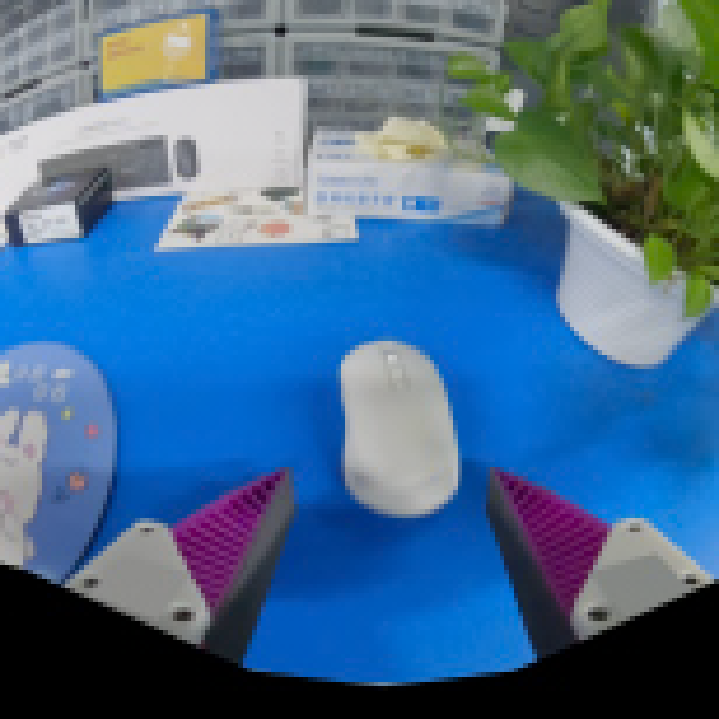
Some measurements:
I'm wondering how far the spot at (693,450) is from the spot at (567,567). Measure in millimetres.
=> 253 mm or so.
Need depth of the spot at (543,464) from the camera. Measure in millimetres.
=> Roughly 232 mm.
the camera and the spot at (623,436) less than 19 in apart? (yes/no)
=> yes
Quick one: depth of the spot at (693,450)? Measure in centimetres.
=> I'd say 23.0 cm.
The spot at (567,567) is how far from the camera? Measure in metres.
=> 0.083 m.
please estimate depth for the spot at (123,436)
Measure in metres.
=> Somewhere near 0.227 m.
